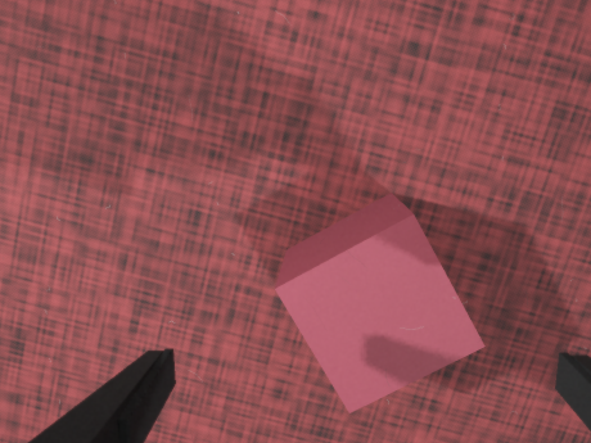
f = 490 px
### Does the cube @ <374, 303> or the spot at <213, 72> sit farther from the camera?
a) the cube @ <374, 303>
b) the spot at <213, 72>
b) the spot at <213, 72>

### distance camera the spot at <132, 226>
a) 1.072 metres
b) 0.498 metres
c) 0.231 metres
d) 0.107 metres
c) 0.231 metres

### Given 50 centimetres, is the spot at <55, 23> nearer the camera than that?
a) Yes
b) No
a) Yes

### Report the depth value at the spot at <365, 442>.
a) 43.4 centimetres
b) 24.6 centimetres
b) 24.6 centimetres

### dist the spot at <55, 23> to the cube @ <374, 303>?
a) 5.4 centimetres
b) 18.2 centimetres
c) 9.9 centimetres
b) 18.2 centimetres

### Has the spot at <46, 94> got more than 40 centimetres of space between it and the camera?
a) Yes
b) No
b) No

